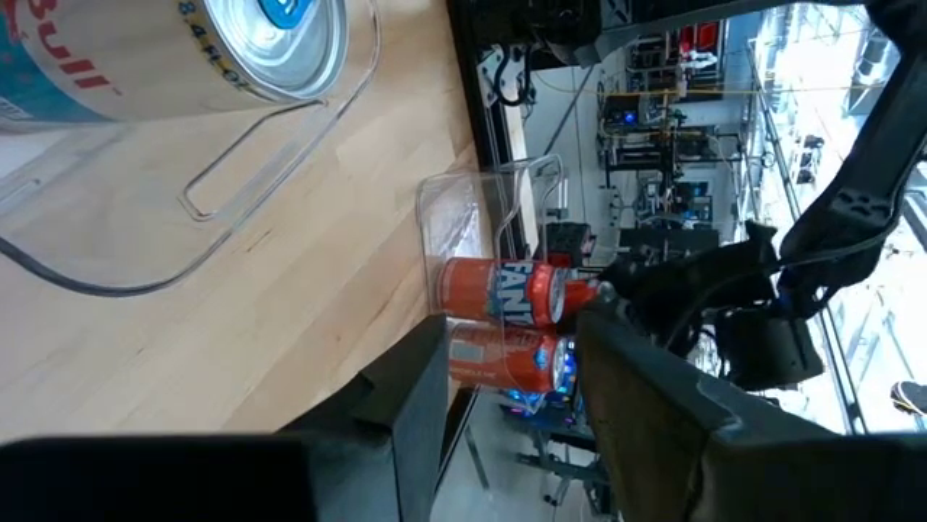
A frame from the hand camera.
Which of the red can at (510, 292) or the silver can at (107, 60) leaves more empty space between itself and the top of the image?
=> the red can
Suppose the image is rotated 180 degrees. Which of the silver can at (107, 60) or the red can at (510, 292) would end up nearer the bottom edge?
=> the silver can
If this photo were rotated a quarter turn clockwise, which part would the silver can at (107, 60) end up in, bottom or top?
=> top
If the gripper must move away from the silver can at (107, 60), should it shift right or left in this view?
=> right
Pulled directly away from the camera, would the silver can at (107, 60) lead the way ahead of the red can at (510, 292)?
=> no
